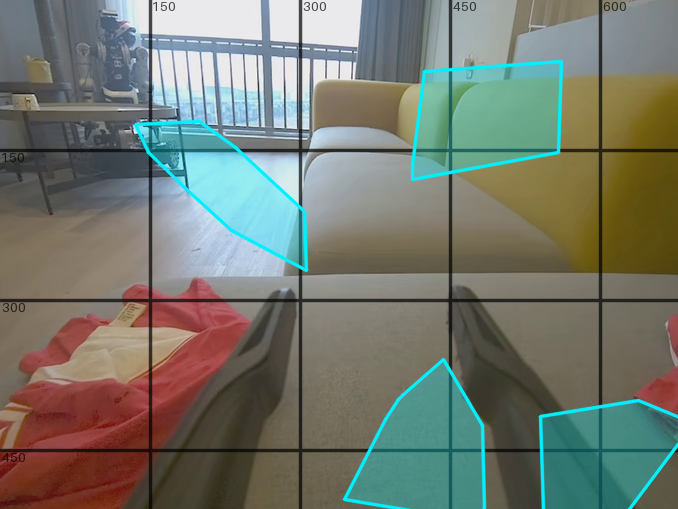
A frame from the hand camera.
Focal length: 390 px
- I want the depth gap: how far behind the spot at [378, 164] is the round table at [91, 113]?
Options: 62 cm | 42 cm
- 42 cm
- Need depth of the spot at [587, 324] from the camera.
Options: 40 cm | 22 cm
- 40 cm
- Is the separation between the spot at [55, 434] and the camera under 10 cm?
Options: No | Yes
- No
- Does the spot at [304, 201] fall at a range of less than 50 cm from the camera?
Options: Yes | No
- No
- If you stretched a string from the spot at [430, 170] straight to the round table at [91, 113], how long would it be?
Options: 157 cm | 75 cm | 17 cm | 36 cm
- 157 cm
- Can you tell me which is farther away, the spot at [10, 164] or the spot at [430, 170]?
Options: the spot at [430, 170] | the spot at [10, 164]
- the spot at [10, 164]
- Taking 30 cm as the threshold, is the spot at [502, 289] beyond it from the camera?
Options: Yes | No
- Yes
